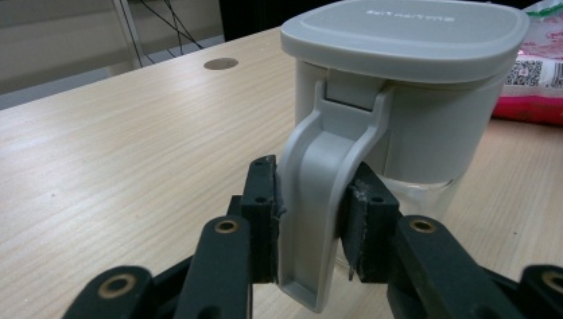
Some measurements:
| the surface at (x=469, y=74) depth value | 6.8 cm |
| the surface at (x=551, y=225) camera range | 16.9 cm |
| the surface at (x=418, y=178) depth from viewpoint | 10.7 cm |
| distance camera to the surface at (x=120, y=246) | 16.8 cm |
